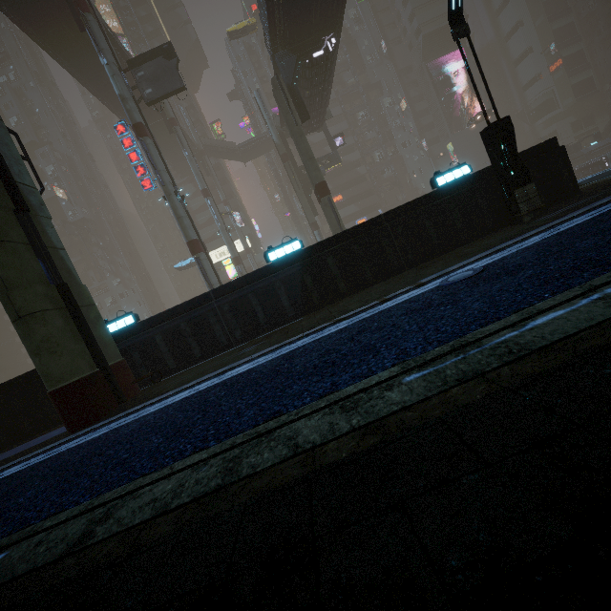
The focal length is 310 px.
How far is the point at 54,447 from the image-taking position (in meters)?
6.58

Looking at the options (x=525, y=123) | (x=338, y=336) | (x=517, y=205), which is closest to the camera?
(x=338, y=336)

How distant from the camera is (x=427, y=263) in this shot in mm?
9375

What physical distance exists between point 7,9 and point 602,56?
368 feet

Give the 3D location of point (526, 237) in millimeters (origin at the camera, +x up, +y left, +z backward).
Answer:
(1441, -4666, -6449)

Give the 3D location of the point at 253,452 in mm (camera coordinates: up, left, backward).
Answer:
(-1183, 420, -2467)

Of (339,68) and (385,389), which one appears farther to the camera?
(339,68)

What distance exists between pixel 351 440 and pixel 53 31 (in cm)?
4071

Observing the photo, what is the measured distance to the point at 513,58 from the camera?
7175 centimetres

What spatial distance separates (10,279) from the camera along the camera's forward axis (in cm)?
691

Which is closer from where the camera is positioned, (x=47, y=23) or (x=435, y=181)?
(x=435, y=181)

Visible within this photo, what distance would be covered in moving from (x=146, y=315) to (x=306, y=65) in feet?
190

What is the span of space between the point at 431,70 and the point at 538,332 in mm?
94446

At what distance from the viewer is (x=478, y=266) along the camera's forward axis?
5.68 metres

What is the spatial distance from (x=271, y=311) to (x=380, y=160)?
6252cm

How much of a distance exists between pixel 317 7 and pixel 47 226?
73.7ft

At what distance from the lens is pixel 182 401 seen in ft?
17.8

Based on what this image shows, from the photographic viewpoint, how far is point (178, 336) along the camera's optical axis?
9742 mm

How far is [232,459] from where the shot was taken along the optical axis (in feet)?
8.19

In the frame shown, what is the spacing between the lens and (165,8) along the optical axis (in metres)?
61.8

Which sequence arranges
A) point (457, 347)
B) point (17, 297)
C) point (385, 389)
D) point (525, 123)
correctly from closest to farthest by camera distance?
1. point (385, 389)
2. point (457, 347)
3. point (17, 297)
4. point (525, 123)

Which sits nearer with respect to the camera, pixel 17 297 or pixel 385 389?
pixel 385 389

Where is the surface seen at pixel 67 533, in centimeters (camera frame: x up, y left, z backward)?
(-186, 194, -249)
